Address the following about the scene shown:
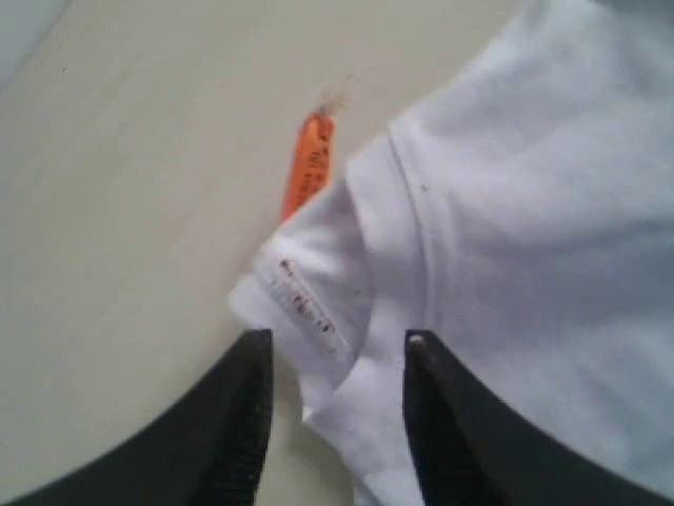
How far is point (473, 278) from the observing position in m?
0.178

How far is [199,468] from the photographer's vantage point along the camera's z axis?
6.6 centimetres

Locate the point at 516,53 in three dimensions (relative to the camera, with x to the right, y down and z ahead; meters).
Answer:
(0.068, -0.066, 0.196)

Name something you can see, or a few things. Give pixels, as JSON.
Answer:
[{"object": "thin printed label strip", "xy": [305, 306]}, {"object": "small orange tag", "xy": [309, 170]}]

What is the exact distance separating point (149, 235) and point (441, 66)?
0.161 metres

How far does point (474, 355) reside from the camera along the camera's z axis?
174 millimetres

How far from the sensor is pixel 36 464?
0.825 feet

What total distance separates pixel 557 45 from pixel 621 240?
2.97 inches

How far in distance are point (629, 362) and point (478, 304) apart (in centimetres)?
4.6

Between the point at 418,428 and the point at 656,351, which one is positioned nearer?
the point at 418,428

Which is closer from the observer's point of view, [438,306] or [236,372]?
[236,372]

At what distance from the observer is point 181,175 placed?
0.861ft

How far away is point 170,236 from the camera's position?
254 mm

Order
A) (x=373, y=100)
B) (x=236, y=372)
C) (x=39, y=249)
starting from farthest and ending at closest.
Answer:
(x=39, y=249)
(x=373, y=100)
(x=236, y=372)

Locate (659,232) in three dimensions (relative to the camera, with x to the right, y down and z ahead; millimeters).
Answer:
(99, 1, 159)

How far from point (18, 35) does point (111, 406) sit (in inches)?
10.58

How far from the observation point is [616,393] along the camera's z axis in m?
0.153

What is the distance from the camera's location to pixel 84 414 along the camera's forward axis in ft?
0.809
